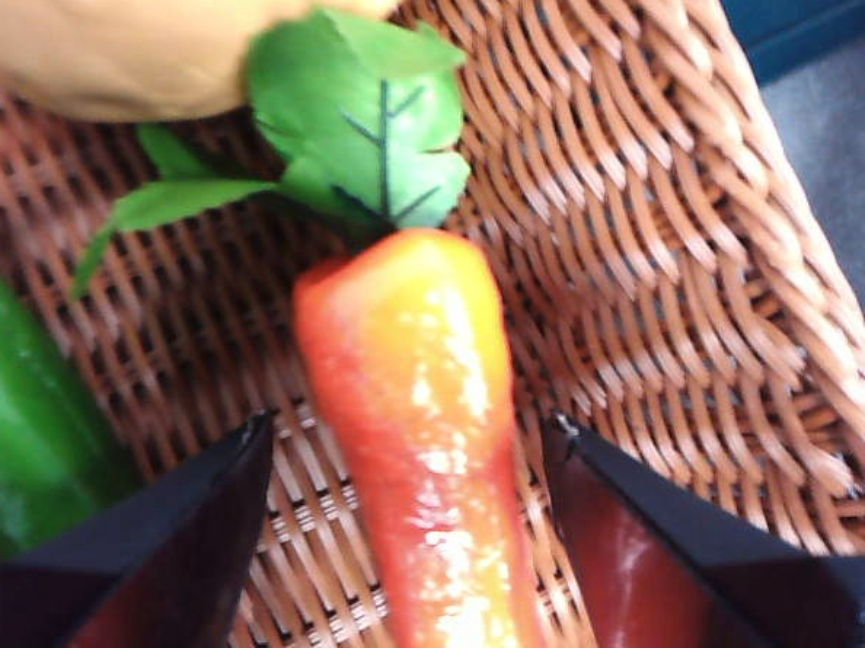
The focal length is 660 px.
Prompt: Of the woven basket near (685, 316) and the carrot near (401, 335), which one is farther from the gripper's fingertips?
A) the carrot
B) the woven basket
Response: B

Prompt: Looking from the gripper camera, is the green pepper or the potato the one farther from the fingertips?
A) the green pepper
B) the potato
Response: B

